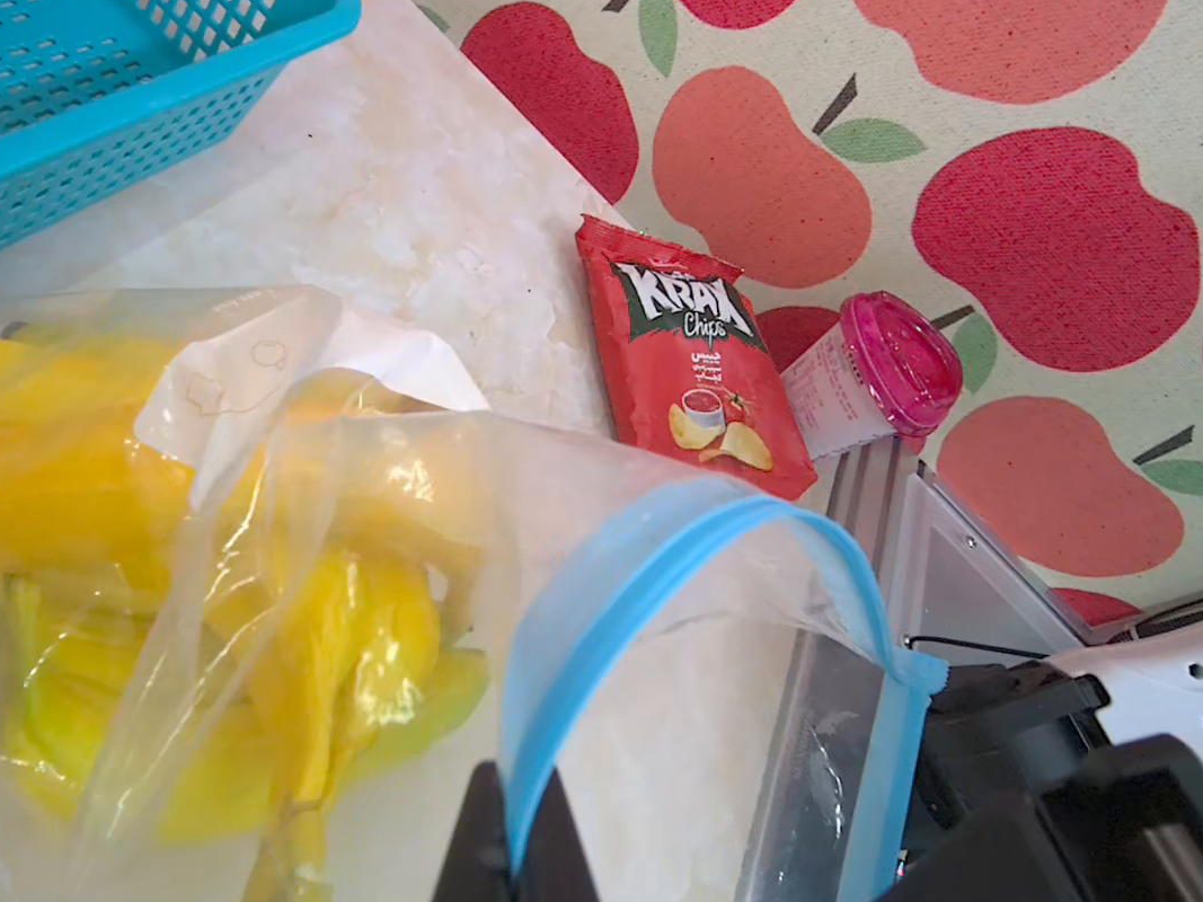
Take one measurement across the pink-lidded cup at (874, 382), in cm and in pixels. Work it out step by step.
Actual size ≈ 8.9 cm
Edges: (855, 296), (886, 434)
Size in the image = √((886 - 855)² + (434 - 296)²) = 141 px
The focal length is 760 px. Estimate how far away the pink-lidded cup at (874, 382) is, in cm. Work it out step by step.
Depth = focal length · actual size / size in the image = 760 · 8.9 / 141 = 48.0 cm
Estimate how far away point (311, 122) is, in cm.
47.5
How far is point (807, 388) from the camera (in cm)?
53.3
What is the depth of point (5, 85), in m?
0.370
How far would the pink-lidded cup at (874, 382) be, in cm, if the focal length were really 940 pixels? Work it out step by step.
Depth = focal length · actual size / size in the image = 940 · 8.9 / 141 = 59.3 cm
